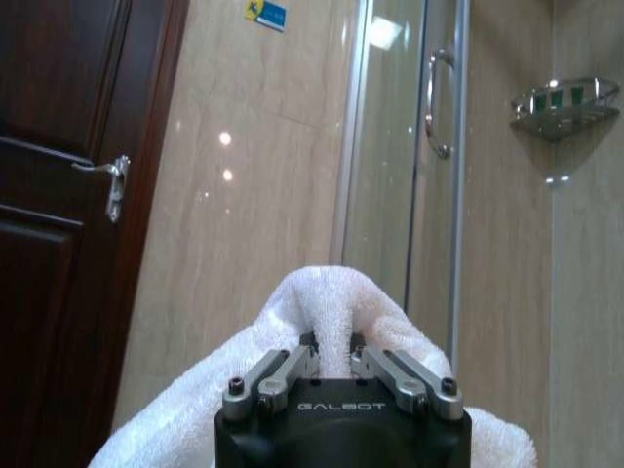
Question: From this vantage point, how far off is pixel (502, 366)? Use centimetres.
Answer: 109.1 centimetres

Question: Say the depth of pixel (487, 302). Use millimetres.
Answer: 1104 millimetres

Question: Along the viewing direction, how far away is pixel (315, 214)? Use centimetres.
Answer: 96.8 centimetres

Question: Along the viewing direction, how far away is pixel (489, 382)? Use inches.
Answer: 42.1 inches

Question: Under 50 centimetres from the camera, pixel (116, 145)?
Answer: No

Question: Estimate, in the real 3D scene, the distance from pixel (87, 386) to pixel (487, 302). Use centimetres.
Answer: 125.6 centimetres

